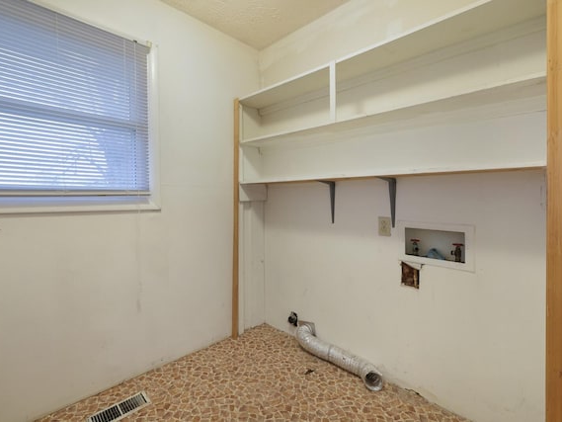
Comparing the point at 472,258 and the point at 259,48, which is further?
the point at 259,48

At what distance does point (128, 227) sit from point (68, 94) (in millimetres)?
824

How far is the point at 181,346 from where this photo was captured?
2100 millimetres

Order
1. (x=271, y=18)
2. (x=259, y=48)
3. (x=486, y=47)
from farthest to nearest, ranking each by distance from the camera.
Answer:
(x=259, y=48), (x=271, y=18), (x=486, y=47)

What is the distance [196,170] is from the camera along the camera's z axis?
214 centimetres

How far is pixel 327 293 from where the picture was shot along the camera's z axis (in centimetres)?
219

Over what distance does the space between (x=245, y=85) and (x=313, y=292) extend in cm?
182

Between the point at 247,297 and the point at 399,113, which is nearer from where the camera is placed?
the point at 399,113

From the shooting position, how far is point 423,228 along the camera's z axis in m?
1.72

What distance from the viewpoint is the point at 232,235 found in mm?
2390

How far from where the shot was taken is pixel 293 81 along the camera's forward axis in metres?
1.97

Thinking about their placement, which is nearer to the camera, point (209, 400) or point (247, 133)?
point (209, 400)

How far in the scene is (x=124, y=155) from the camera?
1.80m

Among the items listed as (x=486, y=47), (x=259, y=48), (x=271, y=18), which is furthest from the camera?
(x=259, y=48)

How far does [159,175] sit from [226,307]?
3.94 feet

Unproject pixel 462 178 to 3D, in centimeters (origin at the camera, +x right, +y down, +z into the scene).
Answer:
(97, -17, 156)

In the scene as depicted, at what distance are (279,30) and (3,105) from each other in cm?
186

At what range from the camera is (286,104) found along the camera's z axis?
236 centimetres

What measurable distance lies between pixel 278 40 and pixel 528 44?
5.59ft

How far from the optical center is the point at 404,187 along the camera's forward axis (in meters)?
1.78

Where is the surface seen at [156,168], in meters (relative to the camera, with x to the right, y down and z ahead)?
(-0.85, -0.29, 1.91)

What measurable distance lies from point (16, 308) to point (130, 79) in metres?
1.45

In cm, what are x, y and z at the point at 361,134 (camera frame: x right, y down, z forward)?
(53, -51, 194)
